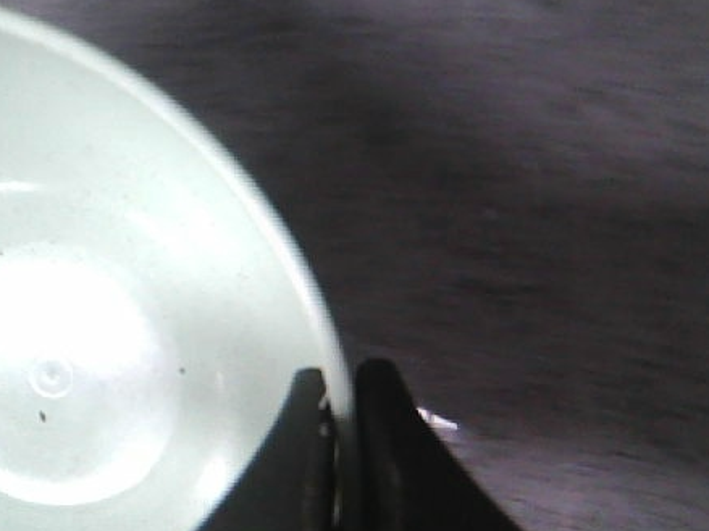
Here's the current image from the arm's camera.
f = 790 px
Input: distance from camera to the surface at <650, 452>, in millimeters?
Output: 183
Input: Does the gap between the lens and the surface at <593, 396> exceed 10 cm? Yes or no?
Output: Yes
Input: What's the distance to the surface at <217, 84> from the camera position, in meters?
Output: 0.189
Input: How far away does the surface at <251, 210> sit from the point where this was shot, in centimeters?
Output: 12.6
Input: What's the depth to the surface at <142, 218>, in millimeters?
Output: 140
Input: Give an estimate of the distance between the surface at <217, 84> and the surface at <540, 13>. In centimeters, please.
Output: 7.7
